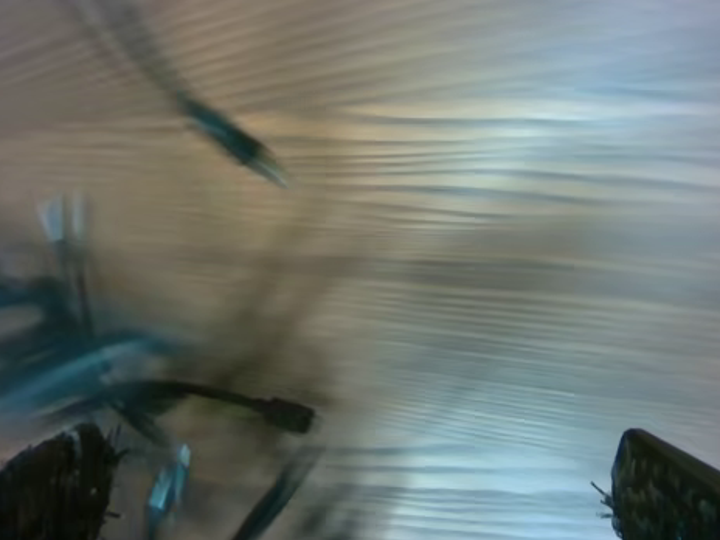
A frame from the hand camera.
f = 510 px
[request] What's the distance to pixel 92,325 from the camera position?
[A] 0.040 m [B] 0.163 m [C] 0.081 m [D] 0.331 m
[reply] D
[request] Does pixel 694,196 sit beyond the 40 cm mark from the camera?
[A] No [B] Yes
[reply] A
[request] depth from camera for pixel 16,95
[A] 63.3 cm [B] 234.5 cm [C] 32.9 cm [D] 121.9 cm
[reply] C
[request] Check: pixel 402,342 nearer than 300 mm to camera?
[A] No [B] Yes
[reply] B
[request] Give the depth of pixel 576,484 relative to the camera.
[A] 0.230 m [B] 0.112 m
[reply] A
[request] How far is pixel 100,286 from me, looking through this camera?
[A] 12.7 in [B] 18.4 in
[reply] A
